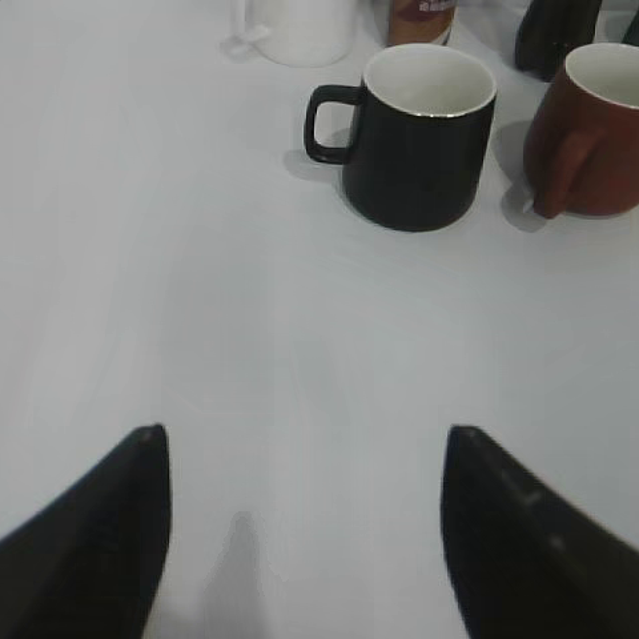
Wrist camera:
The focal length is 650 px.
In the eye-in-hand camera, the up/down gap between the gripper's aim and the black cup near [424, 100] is 38 mm up.
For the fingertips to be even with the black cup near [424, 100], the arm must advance 357 mm.
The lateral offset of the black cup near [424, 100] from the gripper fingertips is 86 mm to the right.
